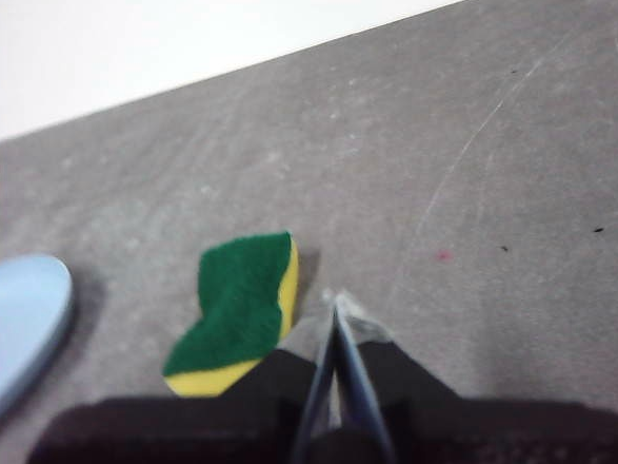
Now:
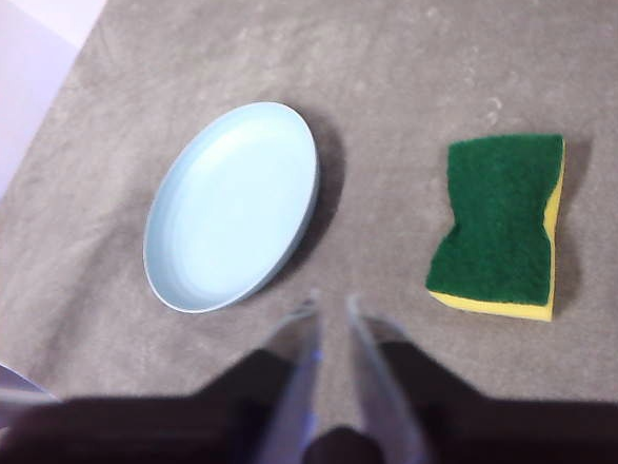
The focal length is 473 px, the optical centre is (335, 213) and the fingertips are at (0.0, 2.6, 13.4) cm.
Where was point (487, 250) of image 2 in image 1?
[223, 322]
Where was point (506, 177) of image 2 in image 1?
[245, 265]
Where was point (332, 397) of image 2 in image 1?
out of view
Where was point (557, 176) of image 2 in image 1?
[287, 262]
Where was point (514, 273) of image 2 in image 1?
[246, 334]
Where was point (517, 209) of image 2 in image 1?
[253, 287]
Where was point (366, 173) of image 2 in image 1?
[125, 309]
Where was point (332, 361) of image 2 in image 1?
out of view
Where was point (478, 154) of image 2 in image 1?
[223, 252]
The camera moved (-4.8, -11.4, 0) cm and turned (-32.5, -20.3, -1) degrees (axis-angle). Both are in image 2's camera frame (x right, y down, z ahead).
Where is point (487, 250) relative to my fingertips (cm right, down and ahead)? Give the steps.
Match in image 1: (223, 322)
Lens distortion: small
Corrected for the turn = (223, 322) rotated by (32.5, 20.3, 1) degrees = (397, 42)
Disparity in y = 42 - 250 = -208 px
Pixels from centre = 42 - 213 = -171 px
Depth = (focal length * move down - pixels from centre * move ahead) / disparity = (473 * (-11.4) - (-171) * 0) / (-208) = (-5392.2 - 0) / (-208) = -5392.2 / (-208) = 25.9 cm
Right of the camera = (x - centre x) * depth / focal length = (487 - 335) * 25.9 / 473 = 8.3 cm
Down from the camera = (y - centre y) * depth / focal length = (250 - 213) * 25.9 / 473 = 2.0 cm
From the fingertips = (right, down, depth) - fingertips = (8.3, 2.0, 25.9) - (0.0, 2.6, 13.4) = (8.3, -0.6, 12.5) cm
Between the fingers? no
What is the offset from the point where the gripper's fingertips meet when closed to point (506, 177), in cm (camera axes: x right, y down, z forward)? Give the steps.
Match in image 1: (245, 265)
Lens distortion: small
Corrected for the turn = (245, 265) rotated by (32.5, 20.3, 1) degrees = (420, -23)
Disparity in y = -23 - 177 = -200 px
Pixels from centre = -23 - 213 = -236 px
Depth = (focal length * move down - pixels from centre * move ahead) / disparity = (473 * (-11.4) - (-236) * 0) / (-200) = (-5392.2 - 0) / (-200) = -5392.2 / (-200) = 27.0 cm
Right of the camera = (x - centre x) * depth / focal length = (506 - 335) * 27.0 / 473 = 9.8 cm
Down from the camera = (y - centre y) * depth / focal length = (177 - 213) * 27.0 / 473 = -2.1 cm
From the fingertips = (right, down, depth) - fingertips = (9.8, -2.1, 27.0) - (0.0, 2.6, 13.4) = (9.8, -4.7, 13.6) cm
Between the fingers? no
